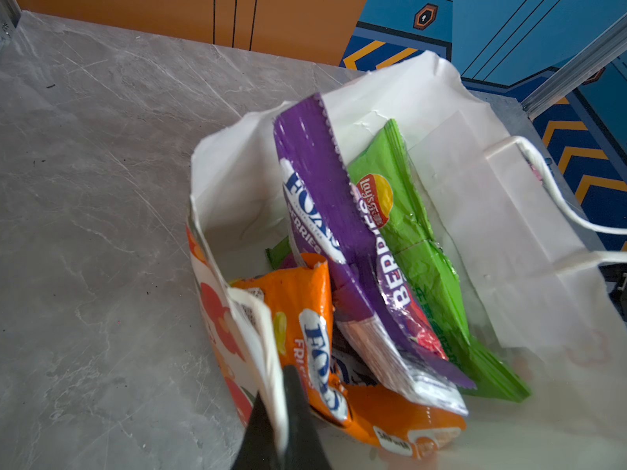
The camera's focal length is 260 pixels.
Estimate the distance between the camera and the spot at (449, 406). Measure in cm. About 11.5 cm.
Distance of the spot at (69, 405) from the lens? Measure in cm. About 23.5 cm.
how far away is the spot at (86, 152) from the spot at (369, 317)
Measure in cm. About 42.5 cm.
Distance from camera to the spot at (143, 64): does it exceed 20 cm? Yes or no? Yes.
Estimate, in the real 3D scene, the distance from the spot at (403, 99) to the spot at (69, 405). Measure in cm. About 38.6 cm.
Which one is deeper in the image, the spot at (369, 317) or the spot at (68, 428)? The spot at (68, 428).
